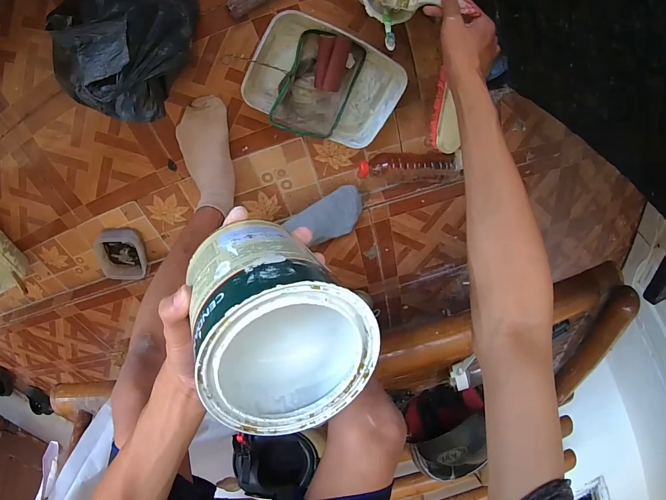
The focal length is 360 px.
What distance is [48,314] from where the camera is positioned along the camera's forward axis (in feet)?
2.76

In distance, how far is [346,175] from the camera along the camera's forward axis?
77.8 centimetres

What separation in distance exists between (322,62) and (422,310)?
2.721ft

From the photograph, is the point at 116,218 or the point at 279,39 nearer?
the point at 279,39

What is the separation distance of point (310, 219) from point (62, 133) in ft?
1.84

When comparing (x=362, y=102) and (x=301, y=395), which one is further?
(x=362, y=102)

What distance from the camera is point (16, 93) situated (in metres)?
0.45

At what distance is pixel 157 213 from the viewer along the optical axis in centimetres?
74.1

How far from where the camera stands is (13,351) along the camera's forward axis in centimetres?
92.6

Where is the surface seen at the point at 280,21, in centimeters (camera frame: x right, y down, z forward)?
(-7.2, -39.2, 52.5)

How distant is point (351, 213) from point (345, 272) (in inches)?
7.69

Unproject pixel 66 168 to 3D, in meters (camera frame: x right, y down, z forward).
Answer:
(-0.566, -0.184, 0.605)

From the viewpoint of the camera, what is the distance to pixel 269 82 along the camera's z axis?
1.968 feet

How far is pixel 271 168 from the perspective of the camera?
73.0 cm

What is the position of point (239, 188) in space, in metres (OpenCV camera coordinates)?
(-0.198, -0.133, 0.746)

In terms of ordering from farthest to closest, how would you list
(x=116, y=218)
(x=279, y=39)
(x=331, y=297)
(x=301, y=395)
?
(x=116, y=218)
(x=279, y=39)
(x=301, y=395)
(x=331, y=297)

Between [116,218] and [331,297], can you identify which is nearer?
[331,297]

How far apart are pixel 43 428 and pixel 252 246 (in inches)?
72.17

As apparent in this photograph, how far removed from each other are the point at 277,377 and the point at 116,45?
1.381 feet

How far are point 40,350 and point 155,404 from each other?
1120 millimetres

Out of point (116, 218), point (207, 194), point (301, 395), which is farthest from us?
point (116, 218)

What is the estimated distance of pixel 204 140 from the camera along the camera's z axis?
0.61m

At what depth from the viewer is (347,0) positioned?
51.9cm
